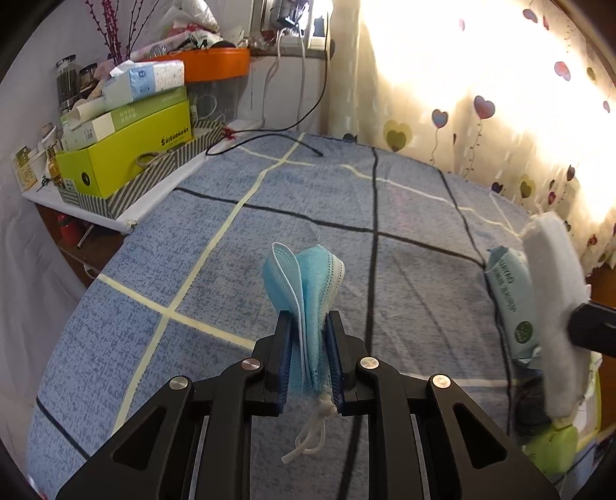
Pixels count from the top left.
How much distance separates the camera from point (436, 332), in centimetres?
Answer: Its depth is about 18.6 centimetres.
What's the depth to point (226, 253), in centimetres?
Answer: 22.0 centimetres or so.
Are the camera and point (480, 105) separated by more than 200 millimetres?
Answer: yes
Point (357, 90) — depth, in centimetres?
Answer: Close to 40.7 centimetres.
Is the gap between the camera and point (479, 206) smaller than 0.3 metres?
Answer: no
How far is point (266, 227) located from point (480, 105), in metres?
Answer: That's roughly 0.629 metres.
